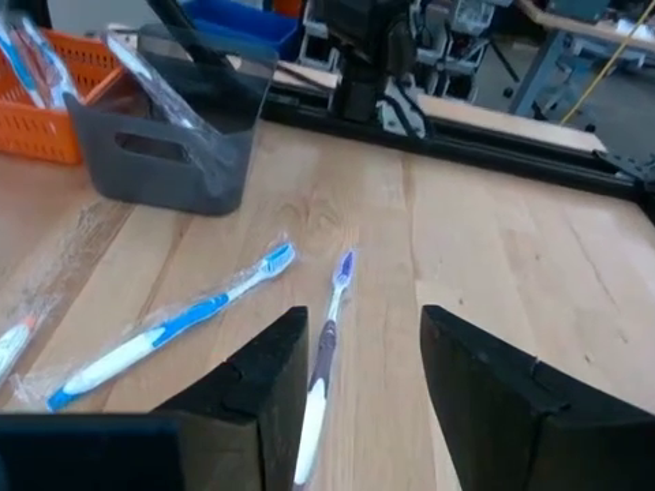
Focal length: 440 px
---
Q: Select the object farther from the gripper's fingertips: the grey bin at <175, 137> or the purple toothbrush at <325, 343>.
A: the grey bin
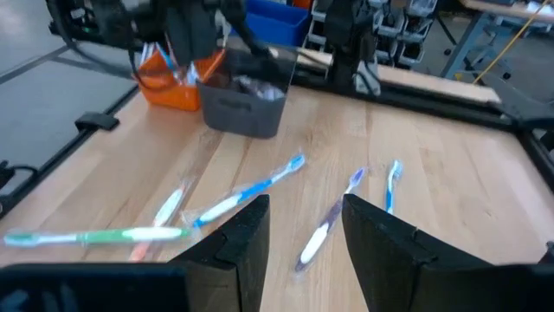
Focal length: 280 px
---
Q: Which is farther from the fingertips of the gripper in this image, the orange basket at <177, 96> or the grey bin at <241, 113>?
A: the orange basket
